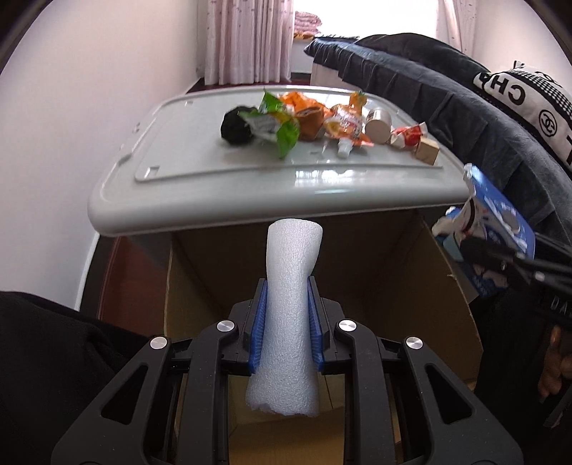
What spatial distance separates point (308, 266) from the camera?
124 mm

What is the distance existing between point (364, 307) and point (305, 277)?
0.446m

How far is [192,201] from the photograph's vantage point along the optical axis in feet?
0.686

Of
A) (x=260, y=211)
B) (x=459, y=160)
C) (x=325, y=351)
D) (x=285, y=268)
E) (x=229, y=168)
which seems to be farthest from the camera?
(x=459, y=160)

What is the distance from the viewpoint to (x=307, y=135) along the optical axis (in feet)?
0.985

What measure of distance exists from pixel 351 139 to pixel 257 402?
31.2 cm

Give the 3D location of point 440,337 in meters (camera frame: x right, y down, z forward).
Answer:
(0.239, 0.164, 0.256)

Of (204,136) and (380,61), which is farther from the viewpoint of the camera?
(380,61)

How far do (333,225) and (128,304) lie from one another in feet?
1.977

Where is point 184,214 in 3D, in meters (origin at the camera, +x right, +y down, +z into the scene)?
(-0.105, -0.019, 0.205)

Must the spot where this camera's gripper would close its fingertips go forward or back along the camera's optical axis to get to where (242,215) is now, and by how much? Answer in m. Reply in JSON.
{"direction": "forward", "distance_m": 0.086}

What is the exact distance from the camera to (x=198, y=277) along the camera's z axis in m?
0.316

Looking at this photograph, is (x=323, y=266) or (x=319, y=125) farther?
(x=323, y=266)

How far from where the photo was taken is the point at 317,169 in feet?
0.867

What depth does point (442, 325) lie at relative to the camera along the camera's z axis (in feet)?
0.835

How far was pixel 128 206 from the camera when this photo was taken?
0.648ft

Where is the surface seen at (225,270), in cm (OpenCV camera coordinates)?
(-9.5, 5.6, 32.4)

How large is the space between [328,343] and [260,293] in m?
0.043

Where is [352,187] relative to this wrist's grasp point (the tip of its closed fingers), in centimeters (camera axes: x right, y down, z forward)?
(7.4, -8.8, 11.1)

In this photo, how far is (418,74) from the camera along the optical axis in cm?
40.1

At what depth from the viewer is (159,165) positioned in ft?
0.833

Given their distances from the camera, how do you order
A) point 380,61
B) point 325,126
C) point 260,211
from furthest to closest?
1. point 380,61
2. point 325,126
3. point 260,211

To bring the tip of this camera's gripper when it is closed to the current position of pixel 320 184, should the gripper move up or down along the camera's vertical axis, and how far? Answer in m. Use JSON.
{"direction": "up", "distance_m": 0.089}

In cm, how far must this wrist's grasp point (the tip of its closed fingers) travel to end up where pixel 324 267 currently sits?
25.4

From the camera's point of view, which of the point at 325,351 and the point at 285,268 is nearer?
the point at 325,351

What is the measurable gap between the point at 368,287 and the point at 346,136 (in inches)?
13.72

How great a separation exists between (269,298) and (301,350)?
0.106ft
